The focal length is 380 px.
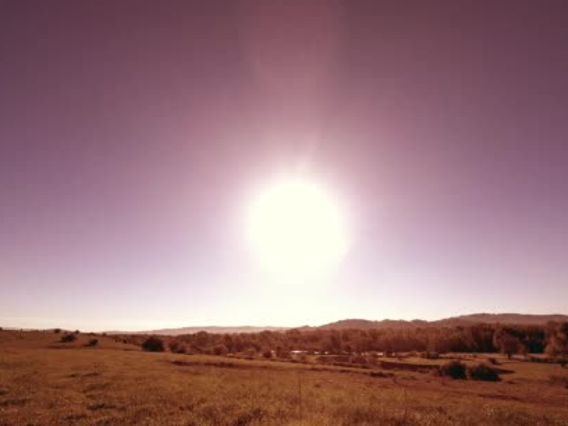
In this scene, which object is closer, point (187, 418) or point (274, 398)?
point (187, 418)

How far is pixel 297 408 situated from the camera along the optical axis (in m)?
22.1

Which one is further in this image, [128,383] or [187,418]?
[128,383]

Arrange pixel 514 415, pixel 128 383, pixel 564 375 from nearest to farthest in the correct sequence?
pixel 514 415
pixel 128 383
pixel 564 375

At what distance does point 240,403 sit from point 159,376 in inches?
716

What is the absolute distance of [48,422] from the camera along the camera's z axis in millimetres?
17412

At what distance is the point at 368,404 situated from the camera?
949 inches

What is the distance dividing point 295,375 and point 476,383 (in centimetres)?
2859

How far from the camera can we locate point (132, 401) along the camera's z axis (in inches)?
906

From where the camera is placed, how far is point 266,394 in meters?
27.1

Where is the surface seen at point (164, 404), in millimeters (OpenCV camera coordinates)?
(-6926, 11392, 22408)

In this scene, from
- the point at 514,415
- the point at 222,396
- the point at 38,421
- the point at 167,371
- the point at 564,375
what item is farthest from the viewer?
the point at 564,375

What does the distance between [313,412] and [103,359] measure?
1697 inches

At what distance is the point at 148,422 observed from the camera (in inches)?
693

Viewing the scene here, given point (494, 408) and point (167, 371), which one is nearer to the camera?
point (494, 408)

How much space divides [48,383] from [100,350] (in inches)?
2034

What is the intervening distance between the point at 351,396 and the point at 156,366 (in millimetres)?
30005

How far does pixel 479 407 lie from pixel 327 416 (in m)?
13.4

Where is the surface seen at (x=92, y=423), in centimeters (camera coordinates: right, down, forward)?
(-863, 968, 1747)

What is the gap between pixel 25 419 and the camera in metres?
17.9

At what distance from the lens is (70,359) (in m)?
50.3

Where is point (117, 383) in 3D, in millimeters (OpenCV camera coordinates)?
(-13298, 13925, 30966)

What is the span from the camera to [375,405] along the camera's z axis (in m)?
23.5
